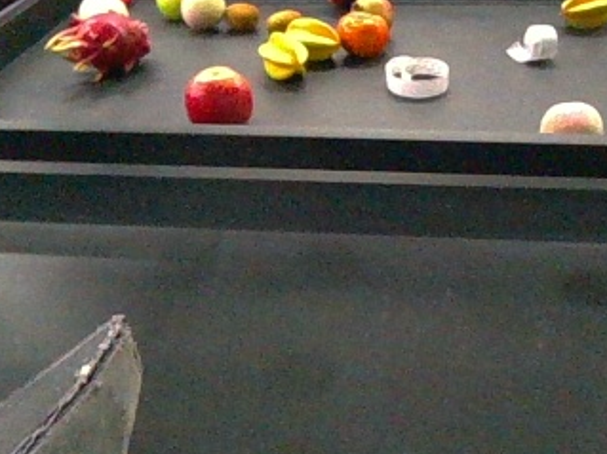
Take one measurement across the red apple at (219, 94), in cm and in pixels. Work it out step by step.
Physical span ≈ 9.2 cm
Edges: (185, 94), (252, 94)
Span in the image = 252 - 185 = 67 px
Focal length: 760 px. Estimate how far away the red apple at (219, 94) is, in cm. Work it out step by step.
Distance from the camera = focal length · physical span / span in the image = 760 · 9.2 / 67 = 104.4 cm
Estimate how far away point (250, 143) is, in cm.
90.9
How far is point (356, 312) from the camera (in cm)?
74.1
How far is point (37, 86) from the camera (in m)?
1.235
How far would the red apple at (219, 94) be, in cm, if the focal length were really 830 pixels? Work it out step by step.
Distance from the camera = focal length · physical span / span in the image = 830 · 9.2 / 67 = 114.0 cm
